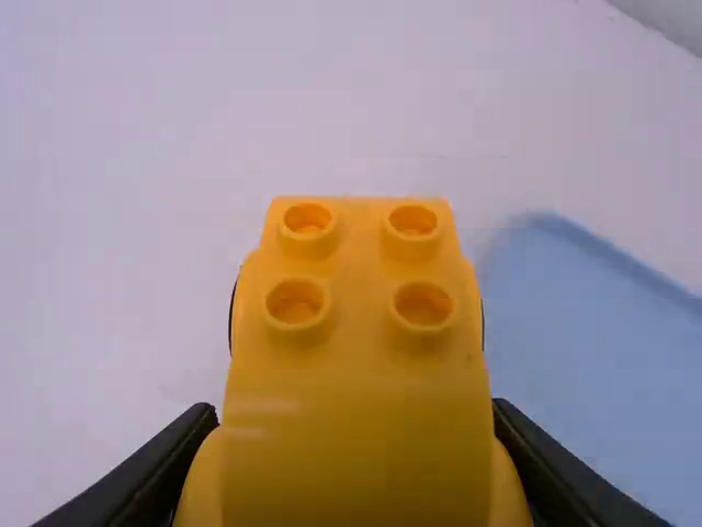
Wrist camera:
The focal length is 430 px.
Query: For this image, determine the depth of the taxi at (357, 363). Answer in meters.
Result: Roughly 0.066 m.
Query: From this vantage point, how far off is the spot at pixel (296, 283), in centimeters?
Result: Roughly 7.1 cm from the viewpoint.
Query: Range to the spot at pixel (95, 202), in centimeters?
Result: Roughly 18.5 cm.
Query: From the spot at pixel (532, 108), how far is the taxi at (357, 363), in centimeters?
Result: It comes to 24.0 cm.
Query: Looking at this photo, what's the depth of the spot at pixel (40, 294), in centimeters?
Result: Estimated at 17.1 cm.
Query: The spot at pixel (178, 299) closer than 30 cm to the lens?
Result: yes
